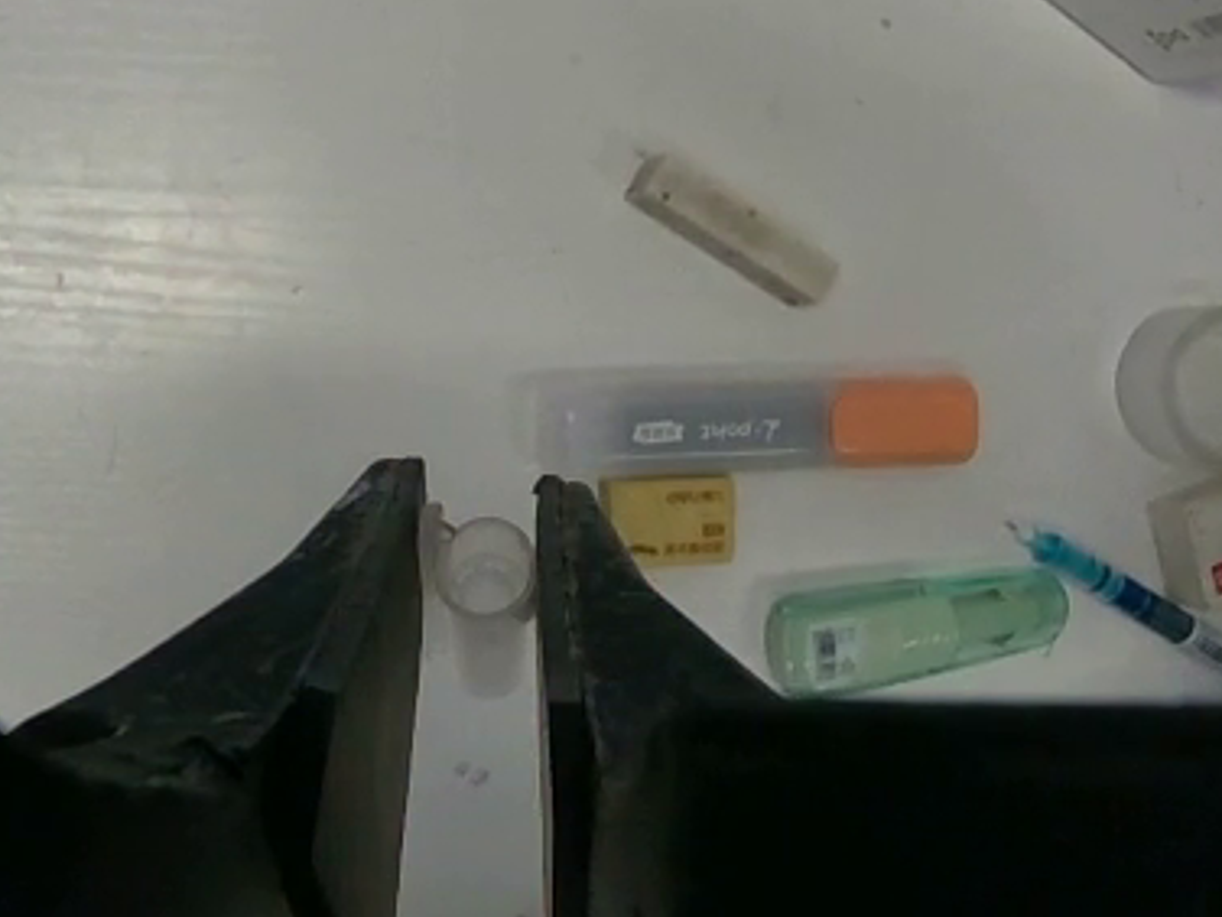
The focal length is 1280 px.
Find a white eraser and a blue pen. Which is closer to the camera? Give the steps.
White eraser: at (713, 216), depth ≈ 31.1 cm
Blue pen: at (1109, 586), depth ≈ 34.9 cm
Compare the depths: 31.1 < 34.9
Answer: white eraser
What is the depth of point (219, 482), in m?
0.301
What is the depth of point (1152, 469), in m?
0.361
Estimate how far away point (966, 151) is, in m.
0.347
